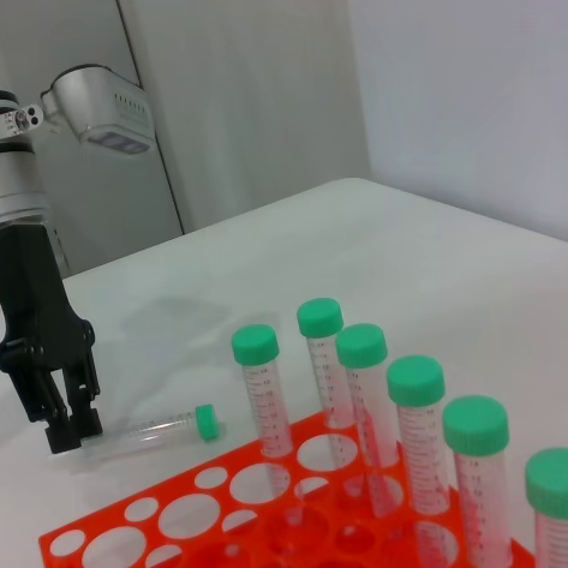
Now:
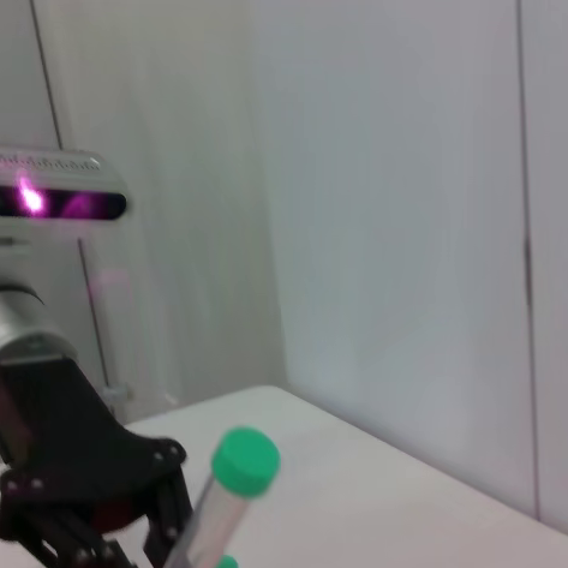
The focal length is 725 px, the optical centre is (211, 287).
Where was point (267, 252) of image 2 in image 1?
[333, 38]
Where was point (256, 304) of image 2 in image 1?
[324, 100]
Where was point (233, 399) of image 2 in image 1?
[308, 194]
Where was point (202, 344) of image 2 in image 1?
[269, 155]
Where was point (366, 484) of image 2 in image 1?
[459, 256]
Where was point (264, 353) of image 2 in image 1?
[336, 154]
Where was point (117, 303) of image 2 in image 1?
[176, 127]
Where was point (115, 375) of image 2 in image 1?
[183, 203]
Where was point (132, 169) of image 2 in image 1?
out of view
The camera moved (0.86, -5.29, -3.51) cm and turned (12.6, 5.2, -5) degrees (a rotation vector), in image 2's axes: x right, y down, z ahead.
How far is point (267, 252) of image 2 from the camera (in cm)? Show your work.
Same point in image 1: (333, 38)
Lens distortion: small
With the camera's turn undone = (333, 38) rotated by (-12.6, -5.2, 5) degrees = (275, 216)
Parallax in y = 216 - 252 = -36 px
Pixels from centre = 216 - 287 = -71 px
Depth = (focal length * move down - pixels from centre * move ahead) / parallax = (725 * (-5.29) - (-71) * (-3.51)) / (-36) = (-3835.25 - 249.21) / (-36) = -4084.46 / (-36) = 113.5 cm
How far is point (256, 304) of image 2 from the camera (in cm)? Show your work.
Same point in image 1: (324, 100)
Lens distortion: small
With the camera's turn undone = (324, 100) rotated by (-12.6, -5.2, 5) degrees = (263, 272)
Parallax in y = 272 - 304 = -32 px
Pixels from centre = 272 - 287 = -15 px
Depth = (focal length * move down - pixels from centre * move ahead) / parallax = (725 * (-5.29) - (-15) * (-3.51)) / (-32) = (-3835.25 - 52.65) / (-32) = -3887.9 / (-32) = 121.5 cm
